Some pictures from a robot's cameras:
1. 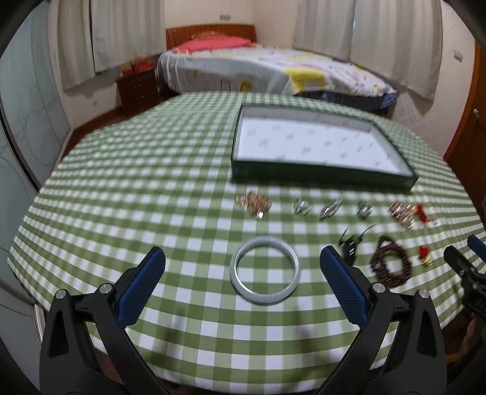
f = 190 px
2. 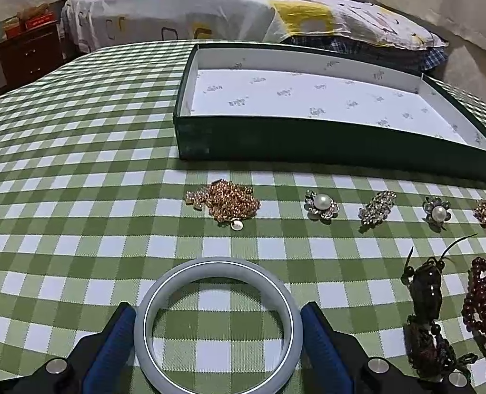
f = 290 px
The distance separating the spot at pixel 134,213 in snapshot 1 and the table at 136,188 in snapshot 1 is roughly 4.9 cm.
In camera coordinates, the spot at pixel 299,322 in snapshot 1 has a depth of 13.6 cm.
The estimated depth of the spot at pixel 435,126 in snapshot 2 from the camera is 29.6 cm.
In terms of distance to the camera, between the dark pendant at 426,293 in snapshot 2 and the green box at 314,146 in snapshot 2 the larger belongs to the green box.
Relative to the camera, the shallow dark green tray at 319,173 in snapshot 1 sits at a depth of 24.0 cm.
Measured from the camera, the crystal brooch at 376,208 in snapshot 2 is 17.1 cm away.
